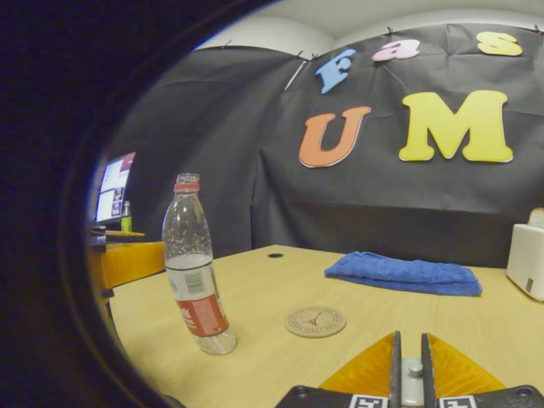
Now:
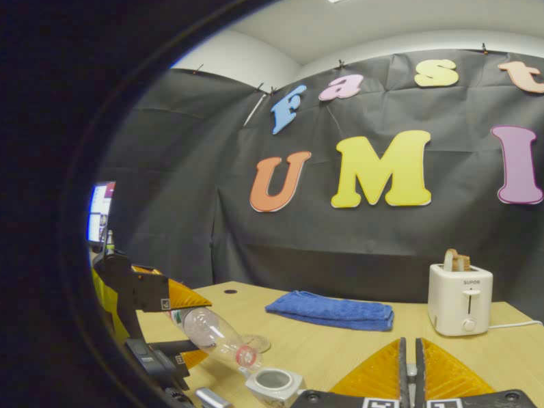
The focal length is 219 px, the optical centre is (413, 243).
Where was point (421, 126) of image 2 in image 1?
[494, 87]
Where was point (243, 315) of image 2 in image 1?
[295, 281]
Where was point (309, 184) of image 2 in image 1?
[370, 138]
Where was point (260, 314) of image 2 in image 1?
[318, 280]
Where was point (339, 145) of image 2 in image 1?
[405, 100]
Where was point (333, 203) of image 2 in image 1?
[402, 156]
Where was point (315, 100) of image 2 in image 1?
[368, 61]
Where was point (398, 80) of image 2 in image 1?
[459, 47]
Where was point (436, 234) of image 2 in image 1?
[519, 192]
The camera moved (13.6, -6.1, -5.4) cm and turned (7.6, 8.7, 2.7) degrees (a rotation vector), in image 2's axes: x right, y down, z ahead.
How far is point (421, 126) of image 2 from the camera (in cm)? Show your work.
Same point in image 1: (494, 87)
Lens distortion: too large to triangulate
Depth by eye ≈ 69.6 cm
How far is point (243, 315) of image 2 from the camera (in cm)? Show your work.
Same point in image 1: (295, 281)
Lens distortion: too large to triangulate
Depth by eye ≈ 42.7 cm
